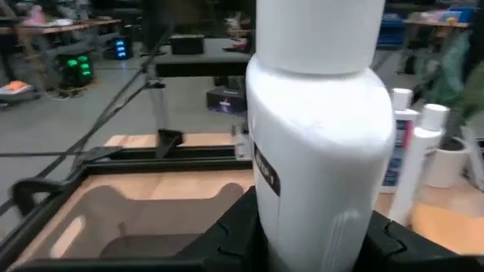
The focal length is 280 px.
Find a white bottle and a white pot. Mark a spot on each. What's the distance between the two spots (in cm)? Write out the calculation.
White bottle: pixel (426, 136), depth ≈ 35.2 cm
White pot: pixel (446, 163), depth ≈ 48.3 cm
Offset across the image ≈ 12.1 cm
Depth offset = 48.3 − 35.2 = 13.1 cm
Total distance = √(offset across the image² + depth offset²) = √(12.1² + 13.1²) = 17.8 cm
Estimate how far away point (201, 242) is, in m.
0.07
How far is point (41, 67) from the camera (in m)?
3.70
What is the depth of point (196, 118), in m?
2.97
